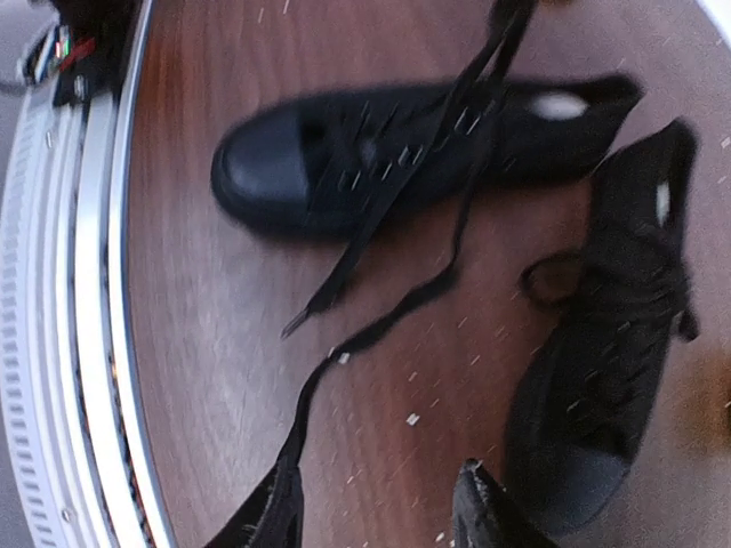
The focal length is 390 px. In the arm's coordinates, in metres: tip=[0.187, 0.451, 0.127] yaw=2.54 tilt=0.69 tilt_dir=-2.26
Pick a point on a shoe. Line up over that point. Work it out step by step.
Shoe: at (585, 396)
Going straight down, the gripper lands at: (363, 427)
Offset right in the image ~ 0.106 m
Offset up in the image ~ 0.011 m
Image right, in the arm's axes = (cos(yaw), sin(yaw)) = (cos(2.54), sin(2.54)) = (-0.824, 0.566)
Image up, in the arm's axes = (-sin(yaw), cos(yaw)) = (-0.566, -0.824)
Move = offset right * image right + offset up * image up = 0.106 * (-0.824, 0.566) + 0.011 * (-0.566, -0.824) = (-0.094, 0.051) m
Target = tip + move = (0.187, 0.451) + (-0.094, 0.051) = (0.093, 0.502) m
Length of the move = sqrt((-0.094)**2 + 0.051**2) = 0.107 m
Lined up before moving (within 0.02 m)? 0.107 >= 0.02, so no
